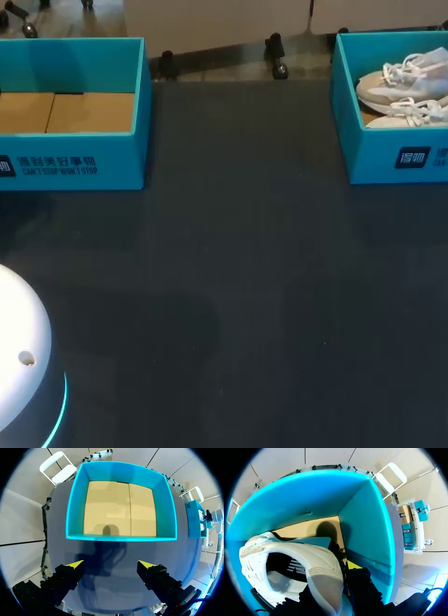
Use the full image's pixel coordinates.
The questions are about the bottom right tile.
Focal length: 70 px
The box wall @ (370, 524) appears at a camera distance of 3 inches.
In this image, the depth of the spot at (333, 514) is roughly 7 inches.
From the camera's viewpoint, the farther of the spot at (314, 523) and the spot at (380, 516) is the spot at (314, 523).
